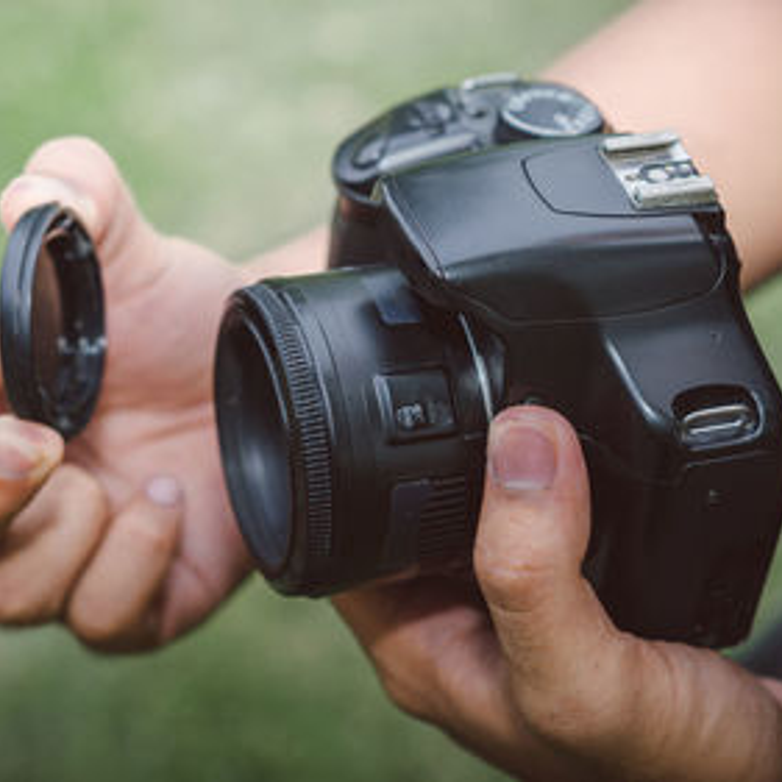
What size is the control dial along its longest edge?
About 2.3 cm.

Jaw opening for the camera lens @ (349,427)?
About 6.6 cm.

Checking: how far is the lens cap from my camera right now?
About 46.2 cm.

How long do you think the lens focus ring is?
About 5.9 cm.

